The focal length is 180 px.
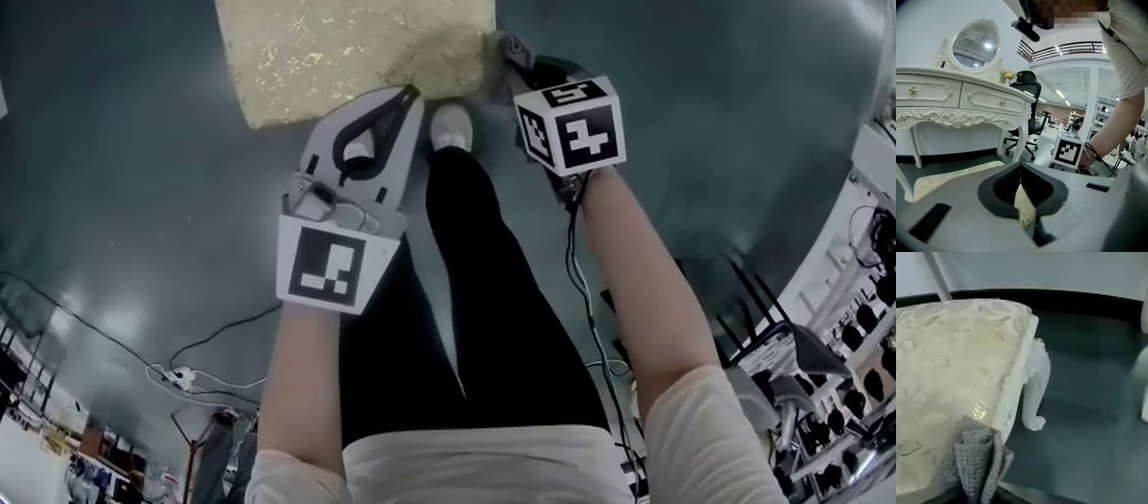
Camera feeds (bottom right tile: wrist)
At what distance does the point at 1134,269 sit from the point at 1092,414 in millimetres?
526

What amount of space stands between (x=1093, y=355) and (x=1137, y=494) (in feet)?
1.523

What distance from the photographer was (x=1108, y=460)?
0.482 meters

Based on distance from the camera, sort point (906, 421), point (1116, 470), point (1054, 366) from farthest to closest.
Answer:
point (1054, 366)
point (1116, 470)
point (906, 421)

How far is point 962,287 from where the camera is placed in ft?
2.882

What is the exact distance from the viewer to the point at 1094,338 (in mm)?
717

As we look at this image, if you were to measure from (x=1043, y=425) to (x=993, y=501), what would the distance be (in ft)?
1.571

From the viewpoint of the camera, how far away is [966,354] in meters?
0.159

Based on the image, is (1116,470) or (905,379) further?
(1116,470)

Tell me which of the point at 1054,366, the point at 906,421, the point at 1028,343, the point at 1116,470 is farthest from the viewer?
the point at 1054,366

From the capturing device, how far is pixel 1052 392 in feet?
2.027

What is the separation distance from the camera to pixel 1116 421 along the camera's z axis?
0.537m

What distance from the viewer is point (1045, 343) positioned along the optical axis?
73.4cm

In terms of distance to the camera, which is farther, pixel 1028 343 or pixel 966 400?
pixel 1028 343

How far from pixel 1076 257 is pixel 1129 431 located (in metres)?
0.607

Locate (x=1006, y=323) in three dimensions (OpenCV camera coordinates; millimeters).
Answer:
(-14, -54, 182)

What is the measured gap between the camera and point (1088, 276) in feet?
2.211

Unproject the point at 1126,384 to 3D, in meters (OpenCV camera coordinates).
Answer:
(0.346, 0.019, 0.596)

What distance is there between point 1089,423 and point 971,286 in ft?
2.648

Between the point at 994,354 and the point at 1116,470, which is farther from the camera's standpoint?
the point at 1116,470

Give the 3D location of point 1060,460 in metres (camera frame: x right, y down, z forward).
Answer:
(0.114, 0.229, 0.499)

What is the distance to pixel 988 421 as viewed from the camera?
0.458 ft

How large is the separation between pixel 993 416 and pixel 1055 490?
43.5cm
